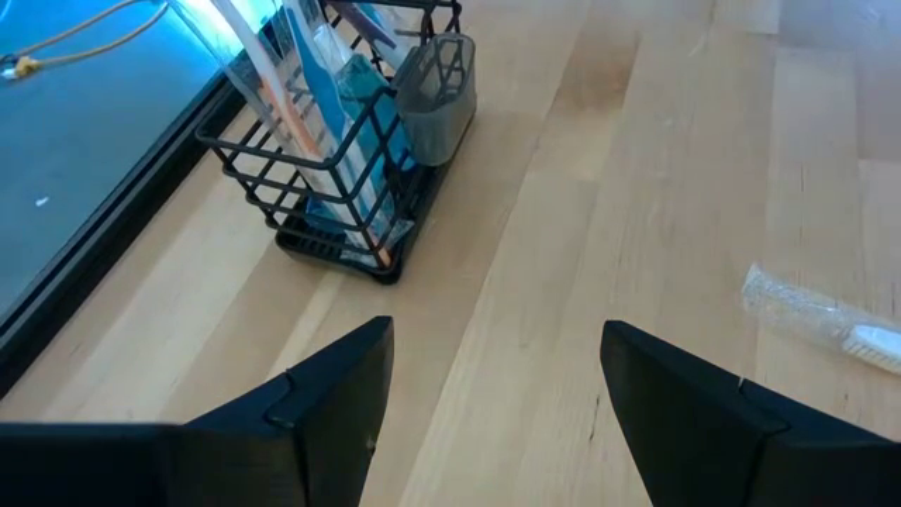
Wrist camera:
Question: Along the direction of approach, how far does the white-bristled brush at pixel (870, 344) lie ahead of the tips? Round it. Say it as you would aloud.
Answer: eight centimetres

Question: gripper has to go right for the white-bristled brush at pixel (870, 344)?
Answer: yes

Question: In the image seen by the wrist camera, must the arm shift upward or downward to aim at the white-bristled brush at pixel (870, 344)?
Answer: down

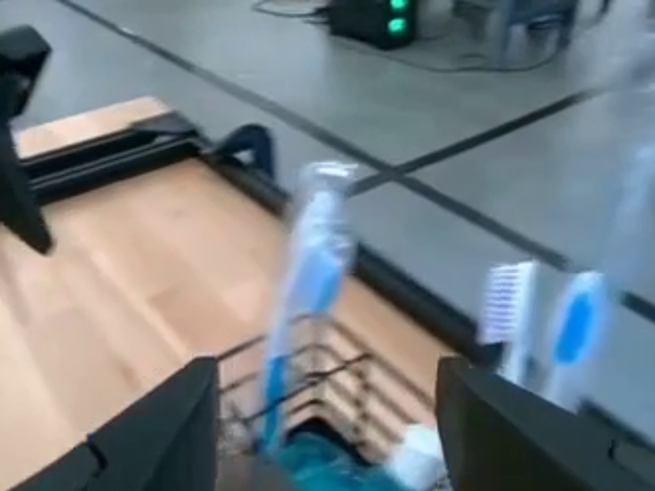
Question: Along the direction of approach, how far does the toothbrush at pixel (580, 313) lie ahead of the tips? Round it. Say it as you would aloud.
Answer: ten centimetres

Question: gripper has to go right for the toothbrush at pixel (580, 313)?
Answer: yes

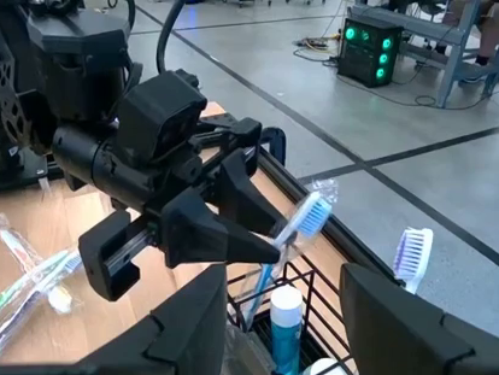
Question: Along the direction of approach, how far does the toothbrush at pixel (415, 246) lie ahead of the tips? Round it. Say it as you would aloud.
Answer: eleven centimetres

Question: gripper has to go right for the toothbrush at pixel (415, 246)?
Answer: yes

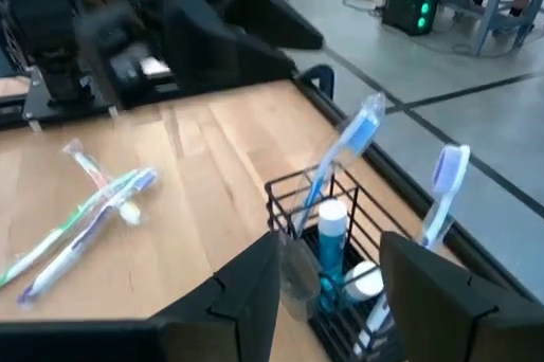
Question: Along the direction of approach, how far does the toothbrush at pixel (22, 265) lie ahead of the tips? Round it. Say it as you would aloud.
Answer: nineteen centimetres

Question: gripper has to go right for the toothbrush at pixel (22, 265)?
Answer: no

